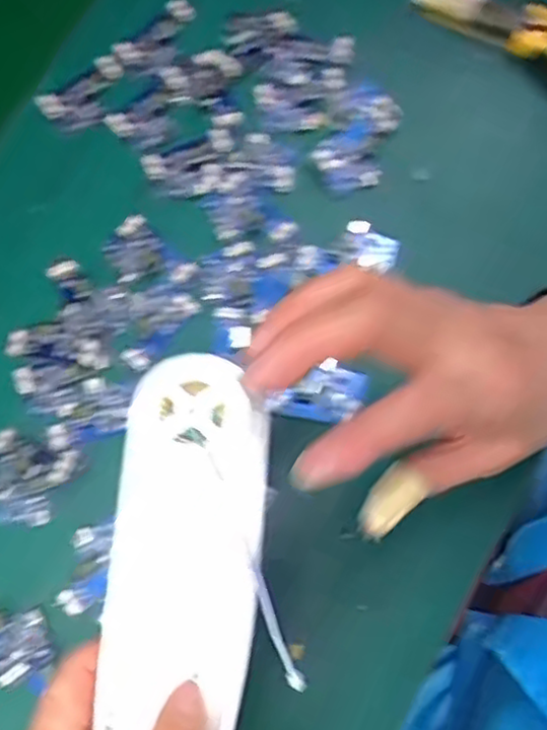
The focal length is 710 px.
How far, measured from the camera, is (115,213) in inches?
17.85

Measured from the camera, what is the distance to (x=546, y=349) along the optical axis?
28.7 cm

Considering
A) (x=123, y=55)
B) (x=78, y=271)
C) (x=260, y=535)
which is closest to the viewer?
(x=260, y=535)

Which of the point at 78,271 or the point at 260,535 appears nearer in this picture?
the point at 260,535

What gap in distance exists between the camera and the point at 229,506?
0.263m

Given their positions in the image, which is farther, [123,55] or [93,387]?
[123,55]

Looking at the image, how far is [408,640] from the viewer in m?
0.401

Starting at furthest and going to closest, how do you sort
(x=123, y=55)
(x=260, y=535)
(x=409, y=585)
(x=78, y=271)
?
(x=123, y=55)
(x=78, y=271)
(x=409, y=585)
(x=260, y=535)

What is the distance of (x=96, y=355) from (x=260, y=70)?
21.5 cm

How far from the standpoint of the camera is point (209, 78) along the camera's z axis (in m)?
0.473

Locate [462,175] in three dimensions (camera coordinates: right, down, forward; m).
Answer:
(0.119, -0.118, 0.468)

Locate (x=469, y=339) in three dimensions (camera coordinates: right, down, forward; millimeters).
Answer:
(73, -9, 270)

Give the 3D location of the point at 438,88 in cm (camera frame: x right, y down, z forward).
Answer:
(10.4, -17.4, 47.6)

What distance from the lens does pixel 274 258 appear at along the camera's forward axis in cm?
44.3

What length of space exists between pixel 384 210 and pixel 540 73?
128 mm

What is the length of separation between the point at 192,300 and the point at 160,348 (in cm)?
3.5

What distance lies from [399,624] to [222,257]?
0.800 ft

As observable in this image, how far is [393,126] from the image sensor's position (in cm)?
46.6

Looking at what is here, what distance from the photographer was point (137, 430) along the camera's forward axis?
26.7 cm

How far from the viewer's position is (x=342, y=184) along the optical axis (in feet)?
1.505

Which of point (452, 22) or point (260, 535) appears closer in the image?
point (260, 535)

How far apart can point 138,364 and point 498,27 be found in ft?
1.034

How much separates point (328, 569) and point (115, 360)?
175mm
